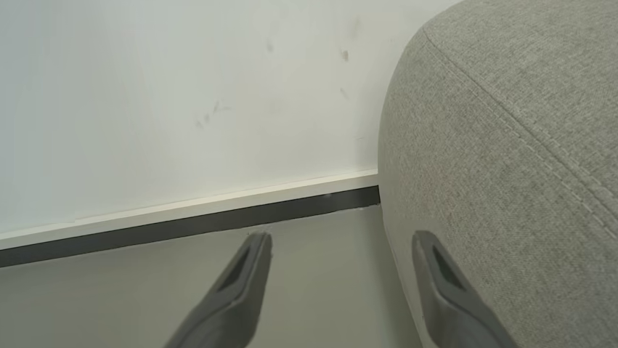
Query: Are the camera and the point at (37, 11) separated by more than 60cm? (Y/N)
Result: N.
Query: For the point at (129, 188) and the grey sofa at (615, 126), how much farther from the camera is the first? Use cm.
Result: 43.1
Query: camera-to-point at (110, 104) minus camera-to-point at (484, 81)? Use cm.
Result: 29.4
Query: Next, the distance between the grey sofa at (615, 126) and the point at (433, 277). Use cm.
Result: 10.5
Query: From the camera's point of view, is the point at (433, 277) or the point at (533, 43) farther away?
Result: point at (533, 43)
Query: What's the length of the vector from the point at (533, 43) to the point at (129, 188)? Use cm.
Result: 54.0
